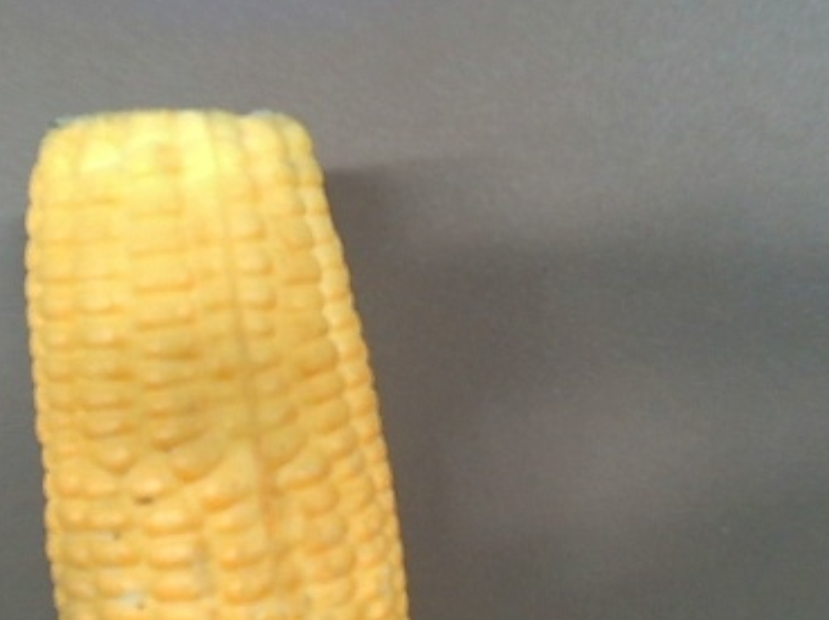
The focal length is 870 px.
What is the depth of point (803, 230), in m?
0.162
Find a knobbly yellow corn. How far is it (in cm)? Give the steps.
Position in the image: (223, 533)
Opposite edges: (49, 540), (392, 497)
Size in pixels = √((392 - 49)² + (540 - 497)²) = 346 px
True size ≈ 4.7 cm
Distance = focal length · true size / size in pixels = 870 · 4.7 / 346 = 11.8 cm
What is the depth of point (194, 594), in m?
0.111
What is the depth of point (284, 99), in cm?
15.8
